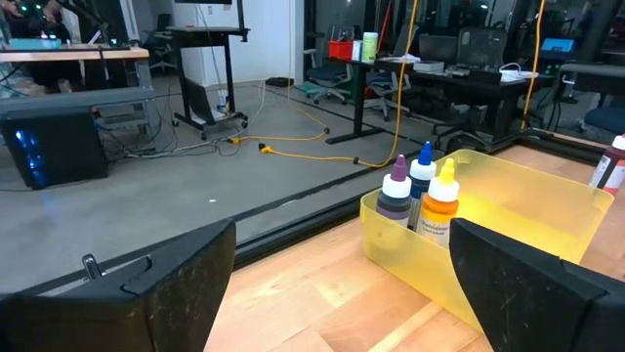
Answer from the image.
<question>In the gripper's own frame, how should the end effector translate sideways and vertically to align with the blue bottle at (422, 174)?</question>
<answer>10.5cm right / 5.6cm down.</answer>
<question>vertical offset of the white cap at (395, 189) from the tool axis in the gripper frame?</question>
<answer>5.9cm down.</answer>
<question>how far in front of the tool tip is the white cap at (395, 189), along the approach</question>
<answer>19.1cm.</answer>
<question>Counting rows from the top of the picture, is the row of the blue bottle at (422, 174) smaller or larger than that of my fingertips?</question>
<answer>Smaller.</answer>
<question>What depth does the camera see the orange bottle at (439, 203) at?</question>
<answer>30.2cm.</answer>
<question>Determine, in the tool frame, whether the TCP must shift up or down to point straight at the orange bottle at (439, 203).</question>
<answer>Down.</answer>
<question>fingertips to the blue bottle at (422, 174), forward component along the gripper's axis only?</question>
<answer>22.8cm.</answer>
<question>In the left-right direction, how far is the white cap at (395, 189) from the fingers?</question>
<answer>6.8cm right.</answer>
